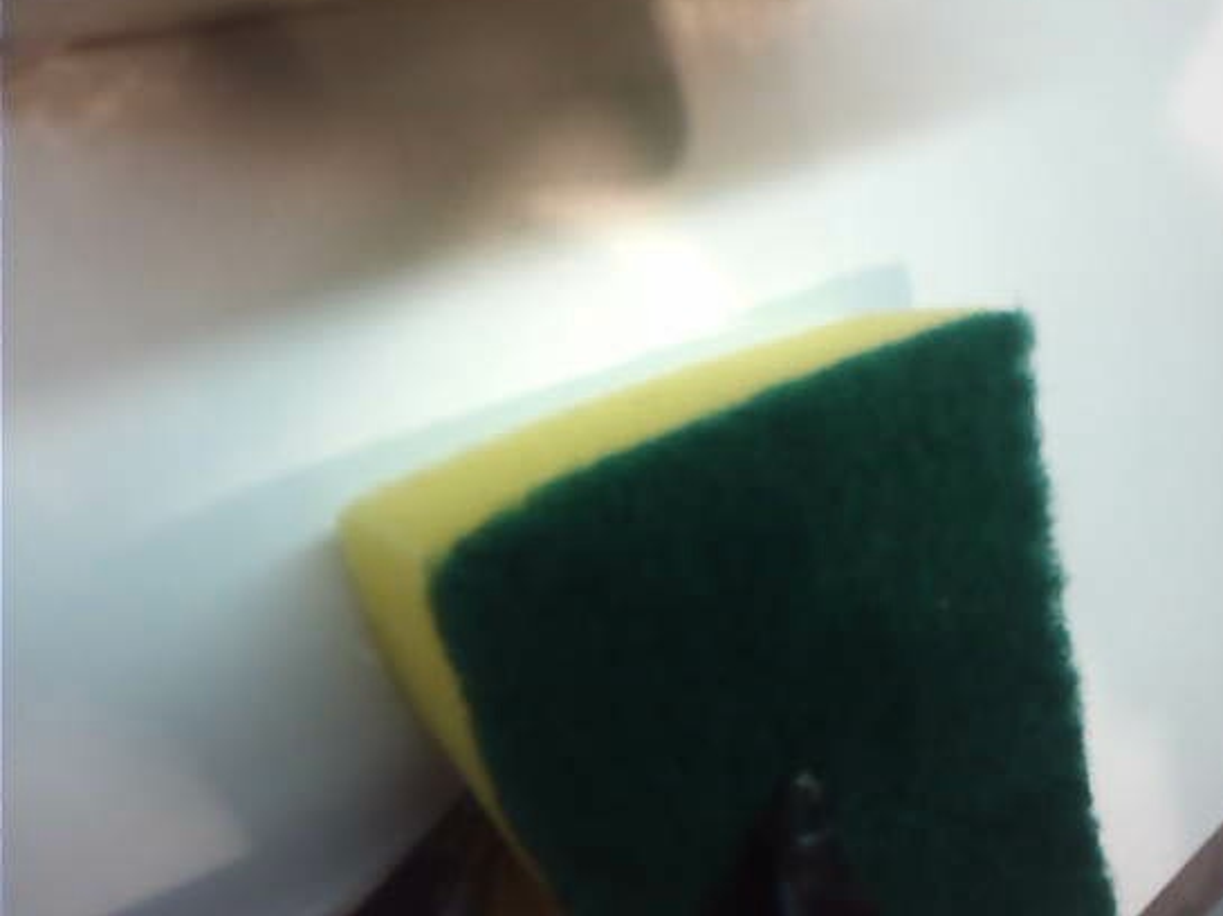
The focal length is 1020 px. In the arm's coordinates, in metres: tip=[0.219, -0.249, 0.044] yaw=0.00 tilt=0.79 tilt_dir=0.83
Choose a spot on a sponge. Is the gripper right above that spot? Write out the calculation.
Sponge: pixel (759, 566)
Where the gripper would land: (637, 826)
Gap right in the picture ≈ 0.005 m
Gap up in the picture ≈ 0.025 m
Picture right, in the arm's axes = (cos(yaw), sin(yaw)) = (cos(0.00), sin(0.00)) = (1.000, 0.000)
Picture up, in the arm's axes = (-sin(yaw), cos(yaw)) = (0.000, 1.000)
Move = gap right × picture right + gap up × picture up = 0.005 × (1.000, 0.000) + 0.025 × (0.000, 1.000) = (0.005, 0.025) m
New position = tip + move = (0.219, -0.249) + (0.005, 0.025) = (0.224, -0.224) m
Distance to move = √(0.005² + 0.025²) = 0.025 m
Lined up (within 0.02 m)? 0.025 ≥ 0.02, so no
